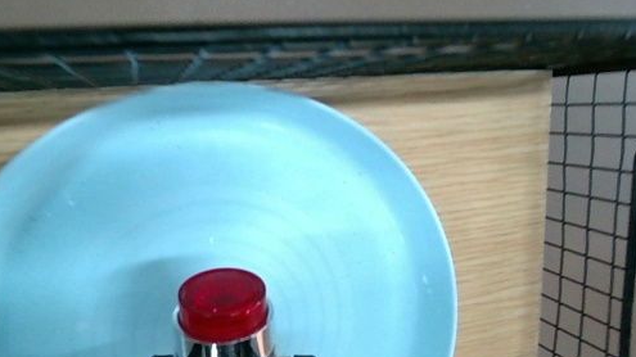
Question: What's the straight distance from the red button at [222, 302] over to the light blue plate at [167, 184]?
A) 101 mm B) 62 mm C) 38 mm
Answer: B) 62 mm

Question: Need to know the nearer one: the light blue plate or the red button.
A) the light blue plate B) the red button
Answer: B) the red button

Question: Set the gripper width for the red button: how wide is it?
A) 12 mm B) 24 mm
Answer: B) 24 mm

